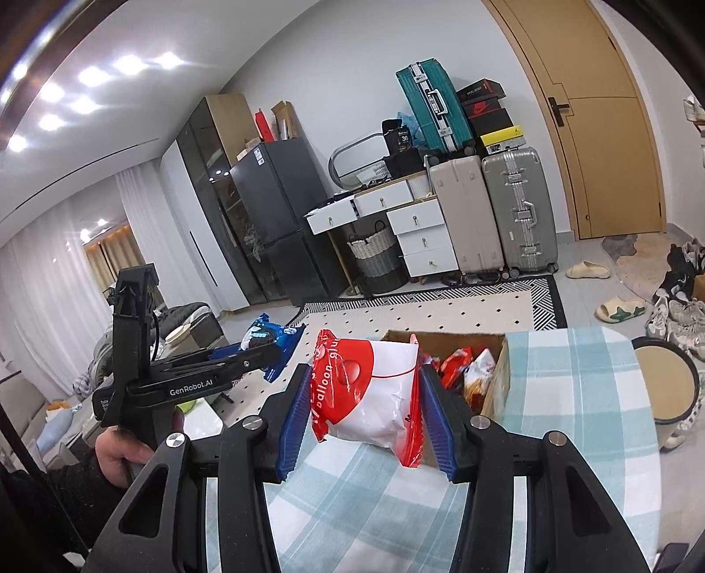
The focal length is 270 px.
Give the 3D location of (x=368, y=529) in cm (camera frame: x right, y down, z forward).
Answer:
(0.4, 26.8, 24.2)

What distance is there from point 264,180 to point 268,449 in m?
2.280

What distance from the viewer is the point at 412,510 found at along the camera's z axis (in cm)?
25.0

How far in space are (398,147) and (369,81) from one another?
0.831 metres

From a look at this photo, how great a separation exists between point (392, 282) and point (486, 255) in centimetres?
72.7

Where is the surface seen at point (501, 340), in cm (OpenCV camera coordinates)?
(17.6, 4.5, 31.8)

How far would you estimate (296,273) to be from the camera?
231.5 centimetres

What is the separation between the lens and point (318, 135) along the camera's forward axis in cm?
205.0

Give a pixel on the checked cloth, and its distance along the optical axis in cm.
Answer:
[573, 397], 28.0 cm

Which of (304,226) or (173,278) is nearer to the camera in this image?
(304,226)

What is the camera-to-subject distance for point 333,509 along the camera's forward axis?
0.927 feet

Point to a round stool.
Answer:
(666, 384)

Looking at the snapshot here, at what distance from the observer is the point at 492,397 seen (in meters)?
0.242

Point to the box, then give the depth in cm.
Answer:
(496, 384), 25.5 cm

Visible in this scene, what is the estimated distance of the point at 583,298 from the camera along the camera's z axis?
1039mm

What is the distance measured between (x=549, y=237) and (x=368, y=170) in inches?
55.50

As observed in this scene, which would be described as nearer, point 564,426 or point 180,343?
point 564,426

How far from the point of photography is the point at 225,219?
8.176 ft

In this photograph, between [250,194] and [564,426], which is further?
[250,194]

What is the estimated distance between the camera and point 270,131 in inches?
79.42
